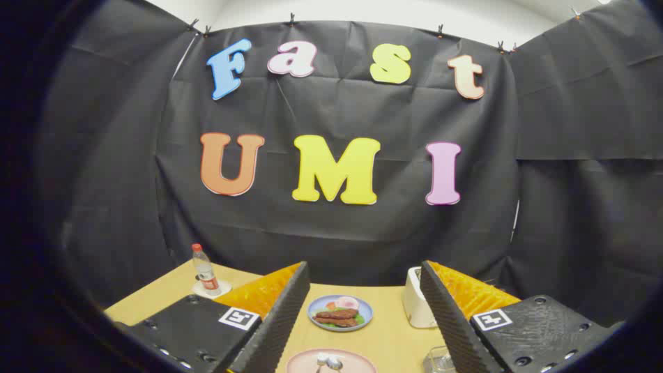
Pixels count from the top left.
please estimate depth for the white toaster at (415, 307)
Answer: around 0.523 m
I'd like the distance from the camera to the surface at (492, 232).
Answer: around 0.841 m
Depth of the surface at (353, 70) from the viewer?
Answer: around 0.869 m
